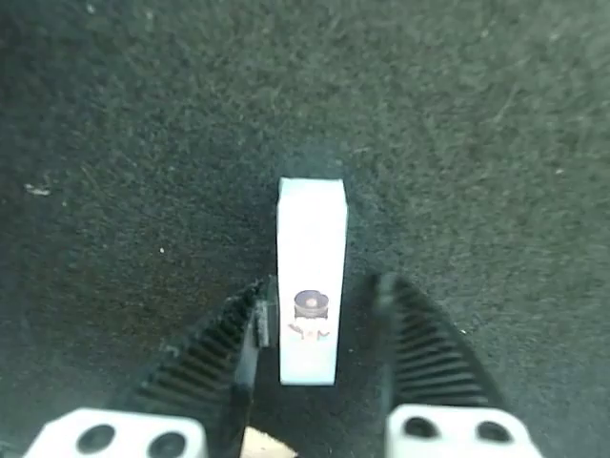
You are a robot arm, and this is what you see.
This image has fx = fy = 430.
eraser position in the image ... x=312, y=281
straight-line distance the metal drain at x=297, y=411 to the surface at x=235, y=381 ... not found
